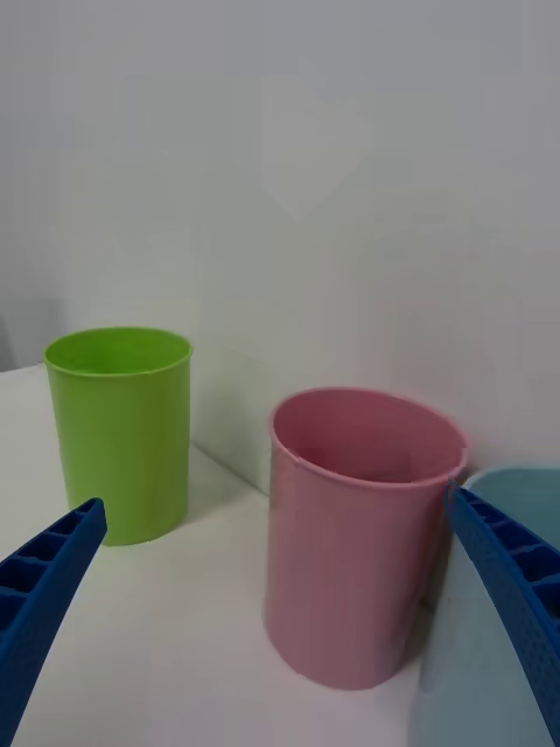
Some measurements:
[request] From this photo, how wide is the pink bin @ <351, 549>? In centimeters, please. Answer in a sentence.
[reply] The pink bin @ <351, 549> measures 14 centimeters across.
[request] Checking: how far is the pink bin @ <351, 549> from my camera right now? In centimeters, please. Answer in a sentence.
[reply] The camera sees the pink bin @ <351, 549> at a depth of 34 centimeters.
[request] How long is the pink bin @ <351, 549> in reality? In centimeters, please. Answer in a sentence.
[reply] The true length of the pink bin @ <351, 549>, not its pixel size, is 27 centimeters.
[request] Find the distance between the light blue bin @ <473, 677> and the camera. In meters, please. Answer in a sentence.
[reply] The light blue bin @ <473, 677> sits 0.28 meters from the camera.
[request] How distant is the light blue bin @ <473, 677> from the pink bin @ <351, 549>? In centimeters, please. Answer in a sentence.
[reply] Measured in 3D, the distance from the pink bin @ <351, 549> to the light blue bin @ <473, 677> is 11 centimeters.
